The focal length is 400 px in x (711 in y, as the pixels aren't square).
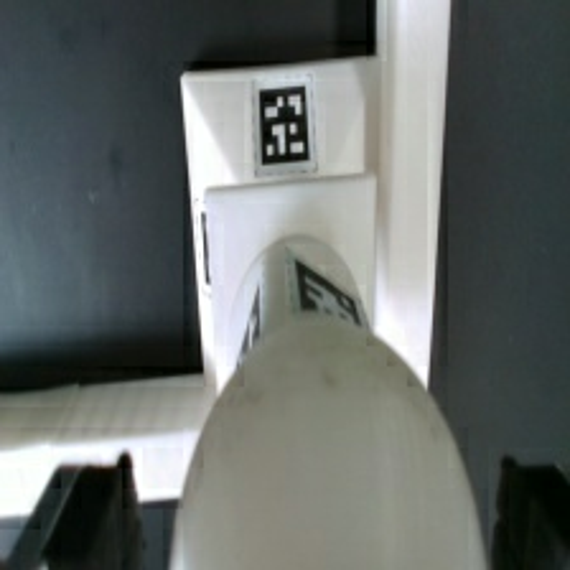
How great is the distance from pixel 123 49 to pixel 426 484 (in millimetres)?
166

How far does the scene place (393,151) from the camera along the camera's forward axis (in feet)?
0.54

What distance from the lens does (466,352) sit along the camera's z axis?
219 millimetres

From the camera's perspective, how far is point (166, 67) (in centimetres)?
18.0

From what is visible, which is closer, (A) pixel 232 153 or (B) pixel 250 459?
(B) pixel 250 459

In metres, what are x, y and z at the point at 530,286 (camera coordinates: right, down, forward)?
(0.128, 0.002, 0.213)

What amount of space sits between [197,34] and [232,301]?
0.263 feet

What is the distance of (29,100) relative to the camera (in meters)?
0.18

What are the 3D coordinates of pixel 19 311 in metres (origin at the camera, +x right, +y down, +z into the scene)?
(-0.134, 0.009, 0.200)

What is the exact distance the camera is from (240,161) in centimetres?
16.9

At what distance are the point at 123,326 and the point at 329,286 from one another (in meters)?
0.13

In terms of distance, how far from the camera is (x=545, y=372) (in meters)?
0.23

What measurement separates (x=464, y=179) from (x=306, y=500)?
166mm

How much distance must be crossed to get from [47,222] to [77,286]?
2.1 centimetres

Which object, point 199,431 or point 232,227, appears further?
point 199,431

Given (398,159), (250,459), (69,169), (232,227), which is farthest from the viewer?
(69,169)

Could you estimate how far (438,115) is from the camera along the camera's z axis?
16.0 cm

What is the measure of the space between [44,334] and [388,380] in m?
0.19

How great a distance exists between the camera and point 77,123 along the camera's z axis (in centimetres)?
18.3

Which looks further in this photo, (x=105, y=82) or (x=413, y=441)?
(x=105, y=82)

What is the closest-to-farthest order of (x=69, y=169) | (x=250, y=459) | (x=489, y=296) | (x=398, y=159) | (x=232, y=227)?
(x=250, y=459) → (x=232, y=227) → (x=398, y=159) → (x=69, y=169) → (x=489, y=296)

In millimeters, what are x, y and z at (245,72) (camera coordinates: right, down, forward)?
(-19, -51, 174)

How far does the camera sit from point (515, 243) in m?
0.21
